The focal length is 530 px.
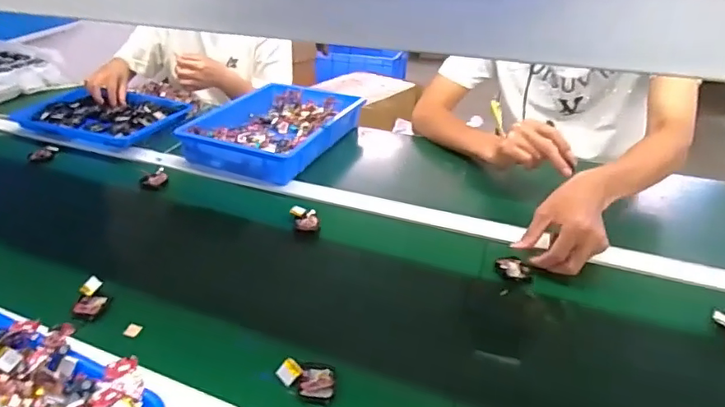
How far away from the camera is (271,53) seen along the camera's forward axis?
3.991ft

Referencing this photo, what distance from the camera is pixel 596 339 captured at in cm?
77.3

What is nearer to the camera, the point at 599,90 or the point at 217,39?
the point at 599,90

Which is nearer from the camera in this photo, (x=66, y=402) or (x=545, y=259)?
(x=66, y=402)

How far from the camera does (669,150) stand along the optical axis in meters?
0.843

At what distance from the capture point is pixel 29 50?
1.250 m

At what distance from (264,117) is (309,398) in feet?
2.213

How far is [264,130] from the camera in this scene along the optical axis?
1030 mm

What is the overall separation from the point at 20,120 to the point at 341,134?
67.7 centimetres

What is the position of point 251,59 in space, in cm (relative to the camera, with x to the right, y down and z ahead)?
(-27.4, -35.2, 122.2)

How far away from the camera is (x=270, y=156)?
86.7 cm

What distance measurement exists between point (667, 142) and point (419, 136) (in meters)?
0.404

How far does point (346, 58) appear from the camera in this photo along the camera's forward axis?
109.42 inches

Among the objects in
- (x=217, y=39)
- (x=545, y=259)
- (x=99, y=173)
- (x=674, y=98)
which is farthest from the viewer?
(x=217, y=39)

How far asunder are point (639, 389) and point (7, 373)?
0.734 m

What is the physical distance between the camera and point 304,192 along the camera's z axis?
0.889m

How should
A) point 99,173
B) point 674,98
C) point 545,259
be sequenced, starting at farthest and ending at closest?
point 99,173
point 674,98
point 545,259

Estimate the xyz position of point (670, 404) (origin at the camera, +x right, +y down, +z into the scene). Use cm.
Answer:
(36.6, 23.9, 74.6)

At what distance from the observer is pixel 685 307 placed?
0.771m

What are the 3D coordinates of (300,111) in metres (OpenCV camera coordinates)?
(-0.139, -0.202, 1.114)

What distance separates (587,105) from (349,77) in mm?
1659

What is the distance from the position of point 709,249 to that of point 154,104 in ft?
3.996

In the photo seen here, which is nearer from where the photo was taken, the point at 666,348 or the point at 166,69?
the point at 666,348
